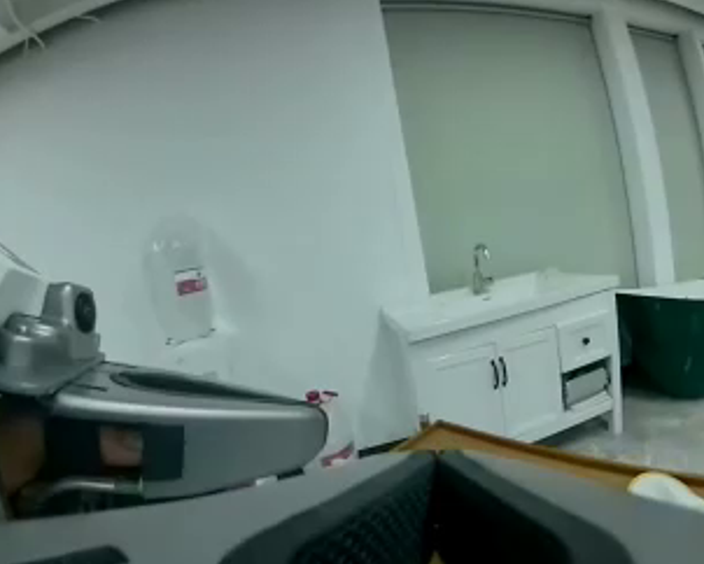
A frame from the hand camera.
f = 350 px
distant one of pixel column 525, row 269, pixel column 497, row 320: Pixel column 525, row 269.
distance camera to pixel column 313, row 101: 5 feet.
estimated depth of pixel column 266, row 360: 6 feet.
